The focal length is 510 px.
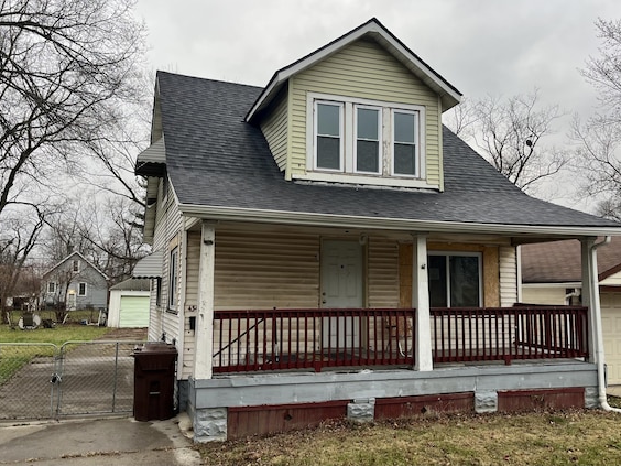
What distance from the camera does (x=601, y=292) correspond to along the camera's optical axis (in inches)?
427

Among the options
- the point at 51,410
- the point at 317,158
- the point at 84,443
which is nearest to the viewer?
the point at 84,443

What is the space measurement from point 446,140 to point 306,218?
6.34 metres

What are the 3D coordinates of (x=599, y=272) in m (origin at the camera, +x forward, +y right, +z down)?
(11.15, 6.25, 0.86)

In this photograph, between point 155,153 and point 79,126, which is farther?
point 155,153

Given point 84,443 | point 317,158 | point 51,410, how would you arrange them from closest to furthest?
point 84,443 < point 51,410 < point 317,158

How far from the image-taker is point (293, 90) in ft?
29.4

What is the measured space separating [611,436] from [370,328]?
12.5 feet

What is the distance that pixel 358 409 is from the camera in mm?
7220

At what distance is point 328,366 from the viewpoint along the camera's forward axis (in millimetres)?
7338

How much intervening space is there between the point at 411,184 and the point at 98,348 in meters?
12.3

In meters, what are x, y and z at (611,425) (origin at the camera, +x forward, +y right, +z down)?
(7.42, 4.33, 2.77)

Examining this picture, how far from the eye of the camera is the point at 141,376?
750cm

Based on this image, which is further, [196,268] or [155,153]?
[155,153]

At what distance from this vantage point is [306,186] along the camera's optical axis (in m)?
8.59

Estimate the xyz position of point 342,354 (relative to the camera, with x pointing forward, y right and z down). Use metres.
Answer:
(8.41, 0.54, 2.00)

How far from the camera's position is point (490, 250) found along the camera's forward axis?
1017 centimetres

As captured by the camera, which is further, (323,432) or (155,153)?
(155,153)

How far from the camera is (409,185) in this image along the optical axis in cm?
937

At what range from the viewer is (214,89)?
1175 cm

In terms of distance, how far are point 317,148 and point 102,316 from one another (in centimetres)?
2444

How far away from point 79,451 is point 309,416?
293 cm

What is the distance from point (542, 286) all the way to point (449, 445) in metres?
7.20
